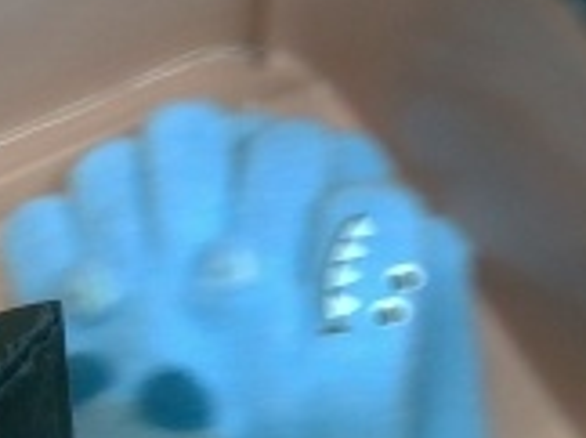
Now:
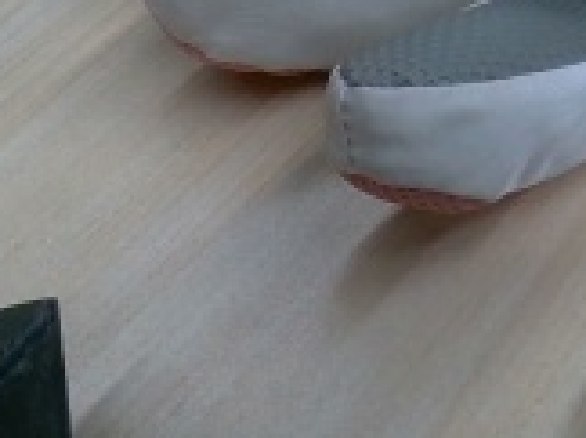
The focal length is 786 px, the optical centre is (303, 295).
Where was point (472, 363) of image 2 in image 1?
out of view
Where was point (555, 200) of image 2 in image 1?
out of view
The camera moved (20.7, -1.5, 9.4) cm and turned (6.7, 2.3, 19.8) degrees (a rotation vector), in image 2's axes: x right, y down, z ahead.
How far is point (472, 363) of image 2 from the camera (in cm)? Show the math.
Match in image 1: out of view, so can't triangulate
Depth by eye ≈ 10.9 cm
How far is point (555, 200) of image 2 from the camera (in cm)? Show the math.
Match in image 1: out of view, so can't triangulate
Depth by eye ≈ 12.2 cm
